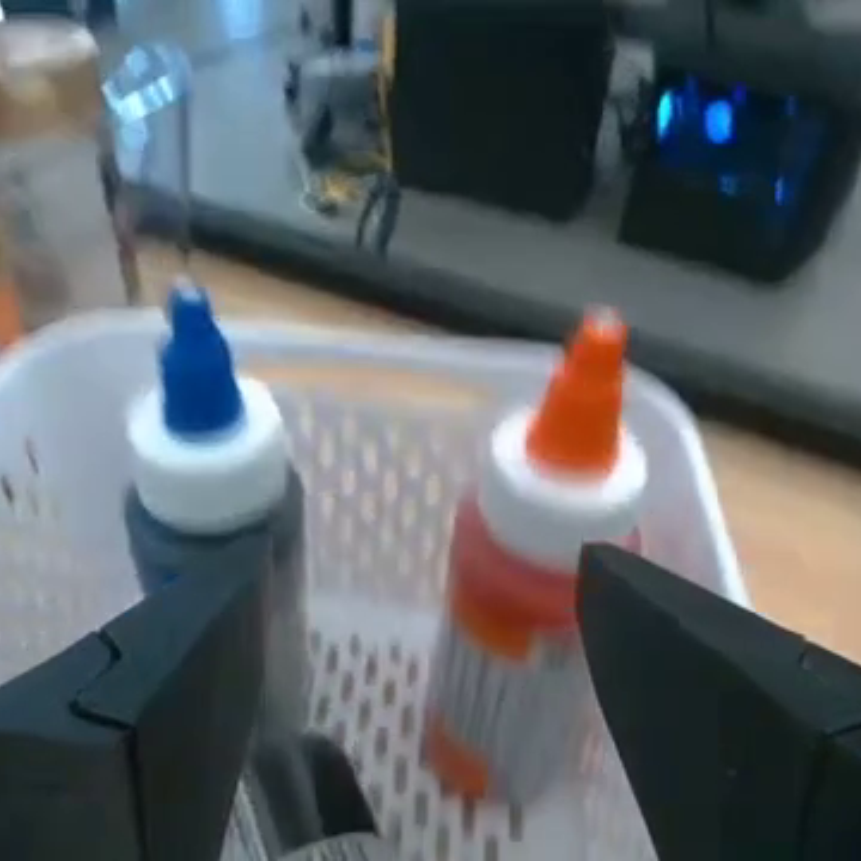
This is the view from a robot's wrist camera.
(1) From the camera's view, which side of the blue-capped bottle near (216, 491) should you push, left or right, to slide it away from the white cap near (551, 513)?
Solution: right
(2) Does the left half of the photo contain more or less of the blue-capped bottle near (216, 491) than the right half?
Solution: more
